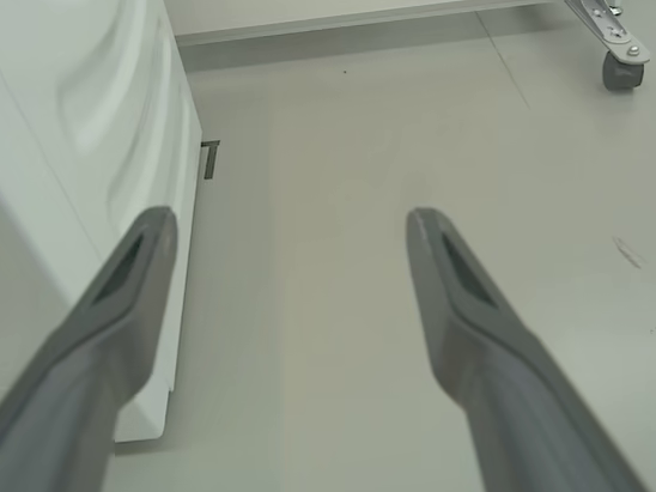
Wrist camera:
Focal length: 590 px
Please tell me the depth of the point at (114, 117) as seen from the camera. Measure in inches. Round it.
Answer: 16 in
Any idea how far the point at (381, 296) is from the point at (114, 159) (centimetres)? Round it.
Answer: 29 cm
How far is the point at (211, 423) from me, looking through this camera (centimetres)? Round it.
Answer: 51 cm
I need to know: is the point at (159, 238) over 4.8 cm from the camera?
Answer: Yes
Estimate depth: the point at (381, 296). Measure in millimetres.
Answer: 587 mm
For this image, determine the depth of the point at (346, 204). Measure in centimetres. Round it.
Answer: 67 cm
